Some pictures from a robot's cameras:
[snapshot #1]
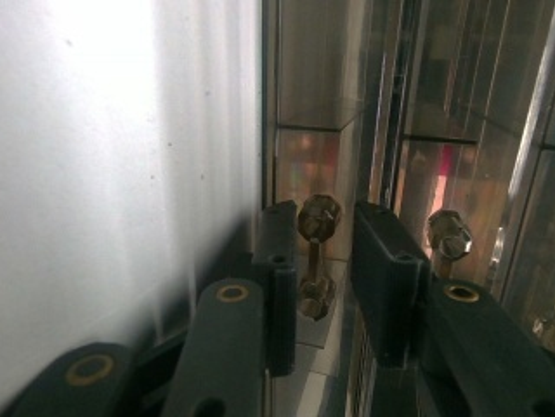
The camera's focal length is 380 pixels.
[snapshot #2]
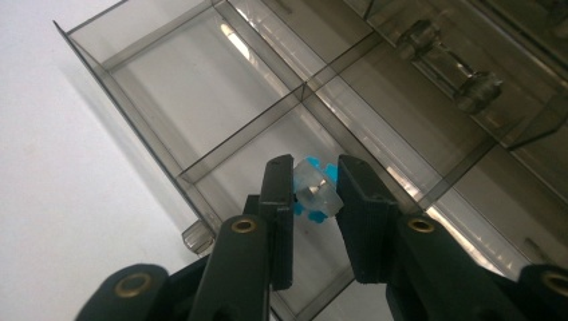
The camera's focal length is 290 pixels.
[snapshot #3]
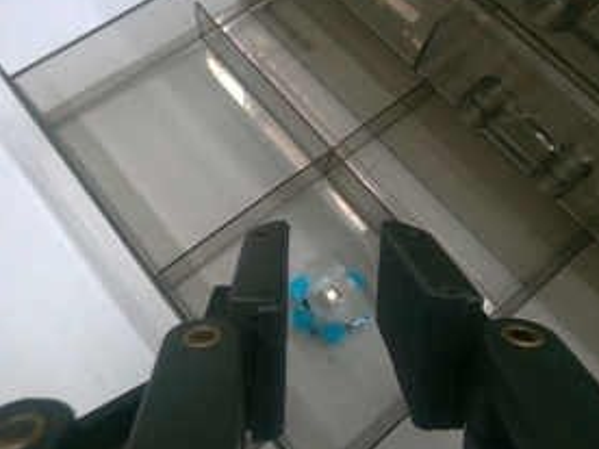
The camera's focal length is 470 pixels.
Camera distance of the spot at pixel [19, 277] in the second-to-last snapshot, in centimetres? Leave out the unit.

11.6

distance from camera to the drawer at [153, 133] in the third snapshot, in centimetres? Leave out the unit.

16.5

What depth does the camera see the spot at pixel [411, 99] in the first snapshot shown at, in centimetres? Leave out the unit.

8.7

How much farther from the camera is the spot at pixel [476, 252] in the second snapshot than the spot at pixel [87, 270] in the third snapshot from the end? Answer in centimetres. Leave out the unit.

7.7

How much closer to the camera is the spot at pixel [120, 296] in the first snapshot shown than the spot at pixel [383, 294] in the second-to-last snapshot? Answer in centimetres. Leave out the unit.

6.5

